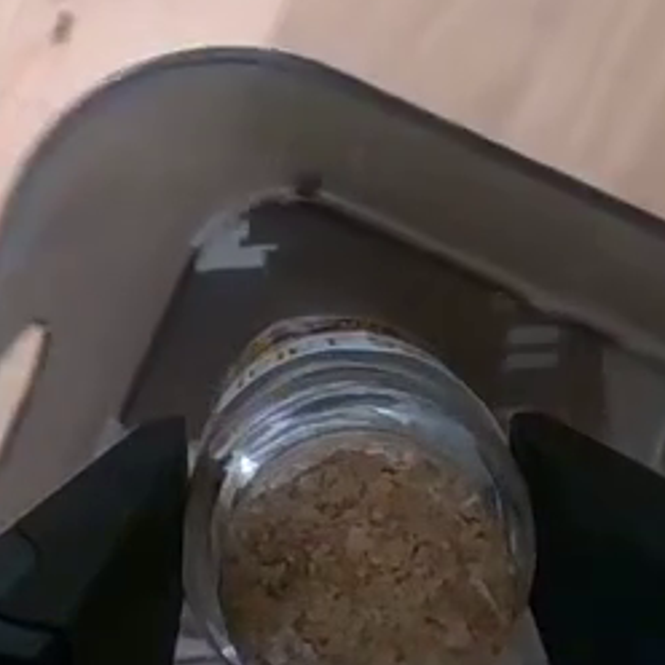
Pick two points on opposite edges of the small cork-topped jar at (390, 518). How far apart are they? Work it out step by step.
Real span ~ 3.5 cm
Edges: (189, 518), (529, 518)
Span in pixels = 529 - 189 = 340 px
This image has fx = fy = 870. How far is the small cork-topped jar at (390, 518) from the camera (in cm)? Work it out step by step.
Depth = focal length * real span / span in pixels = 870 * 3.5 / 340 = 9.0 cm
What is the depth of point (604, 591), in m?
0.08
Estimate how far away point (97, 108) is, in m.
0.17
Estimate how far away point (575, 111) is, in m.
0.16
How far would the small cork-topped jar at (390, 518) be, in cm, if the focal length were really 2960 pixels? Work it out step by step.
Depth = focal length * real span / span in pixels = 2960 * 3.5 / 340 = 30.5 cm
